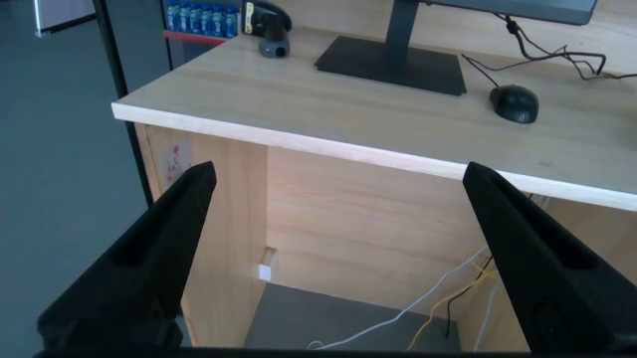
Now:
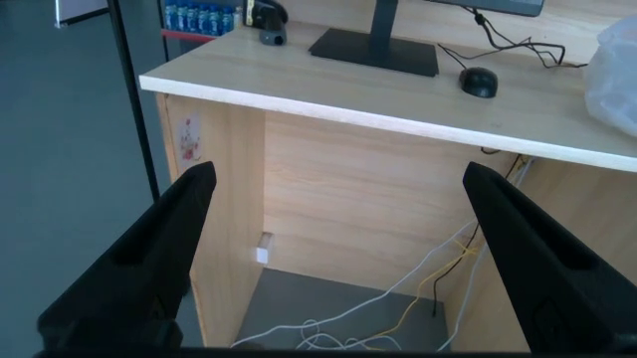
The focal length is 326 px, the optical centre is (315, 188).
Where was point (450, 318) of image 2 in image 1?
[465, 341]
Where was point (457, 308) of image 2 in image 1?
[473, 332]
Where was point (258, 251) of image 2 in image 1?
[260, 267]
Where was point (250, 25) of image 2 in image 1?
[249, 33]
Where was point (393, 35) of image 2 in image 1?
[411, 43]
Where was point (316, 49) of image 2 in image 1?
[323, 62]
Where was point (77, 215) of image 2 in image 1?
[77, 223]
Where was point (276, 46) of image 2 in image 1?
[277, 58]
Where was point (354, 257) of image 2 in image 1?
[363, 274]
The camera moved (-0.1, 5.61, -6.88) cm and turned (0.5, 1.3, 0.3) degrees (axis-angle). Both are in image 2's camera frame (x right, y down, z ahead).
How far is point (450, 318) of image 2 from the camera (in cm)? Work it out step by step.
Match in image 1: (465, 341)
Lens distortion: small
Without the rotation = (465, 341) rotated by (-0.5, -1.3, -0.3) degrees = (458, 342)
Parallax in y = 342 - 318 = 24 px
Pixels from centre = 342 - 188 = 154 px
Depth = (focal length × move down - pixels from centre × move ahead) / parallax = (326 × 5.61 - 154 × (-6.88)) / 24 = (1828.86 - (-1059.52)) / 24 = 2888.38 / 24 = 120.3 cm
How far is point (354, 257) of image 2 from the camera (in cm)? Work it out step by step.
Match in image 1: (363, 274)
Lens distortion: small
Without the rotation = (363, 274) rotated by (-0.5, -1.3, -0.3) degrees = (356, 277)
Parallax in y = 277 - 257 = 20 px
Pixels from centre = 277 - 188 = 89 px
Depth = (focal length × move down - pixels from centre × move ahead) / parallax = (326 × 5.61 - 89 × (-6.88)) / 20 = (1828.86 - (-612.32)) / 20 = 2441.18 / 20 = 122.1 cm
